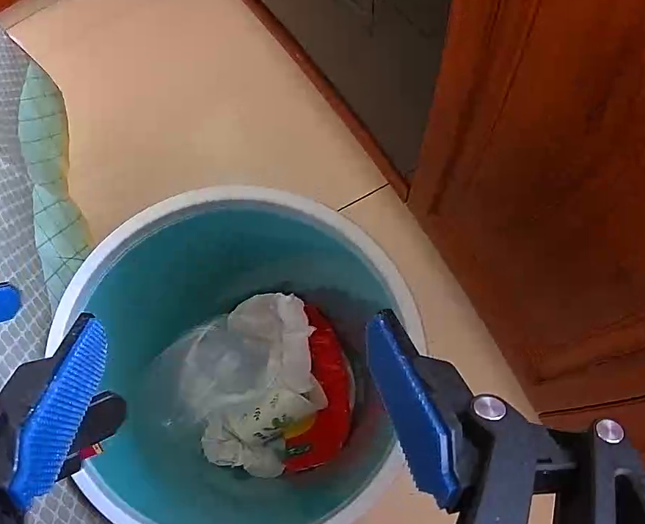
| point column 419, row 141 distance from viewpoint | 54.9 centimetres. |
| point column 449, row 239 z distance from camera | 61.8 centimetres. |
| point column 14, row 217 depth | 30.5 centimetres. |
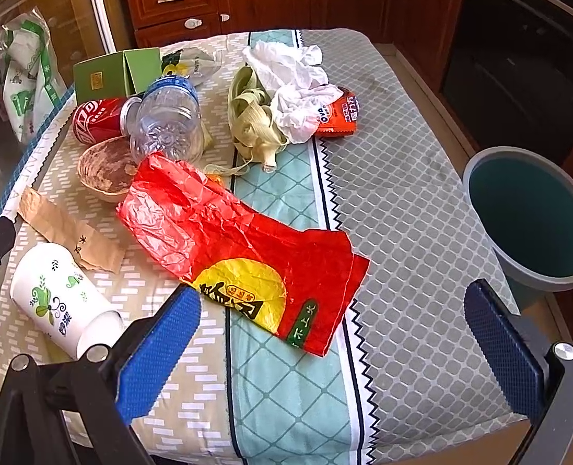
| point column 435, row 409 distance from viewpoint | 18.2 centimetres. |
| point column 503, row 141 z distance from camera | 72.3 centimetres. |
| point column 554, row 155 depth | 52.6 centimetres. |
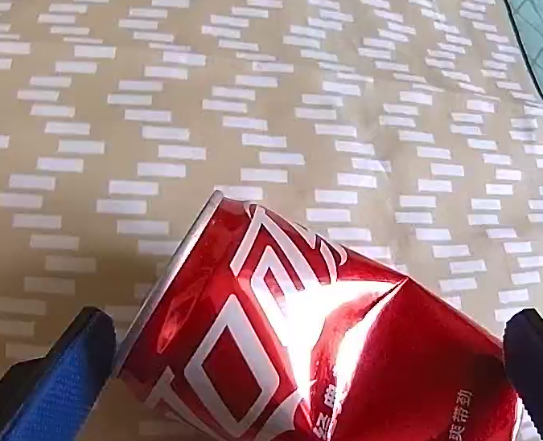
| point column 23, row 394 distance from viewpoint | 7.6 centimetres. |
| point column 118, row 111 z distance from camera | 16.8 centimetres. |
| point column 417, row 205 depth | 18.5 centimetres. |
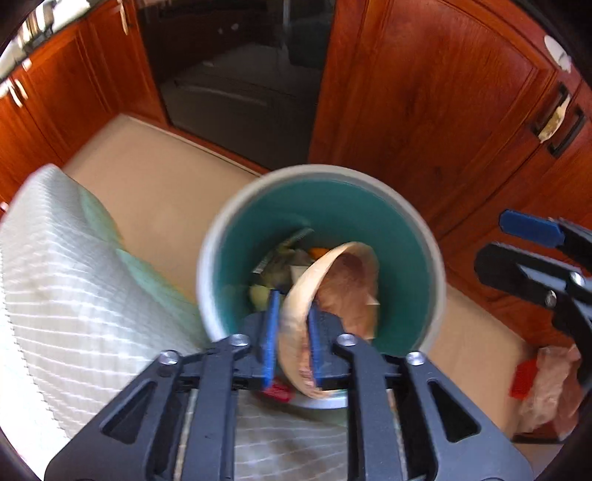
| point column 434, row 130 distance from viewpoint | 27.7 centimetres. |
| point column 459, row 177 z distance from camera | 30.8 centimetres. |
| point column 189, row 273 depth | 62.3 centimetres. |
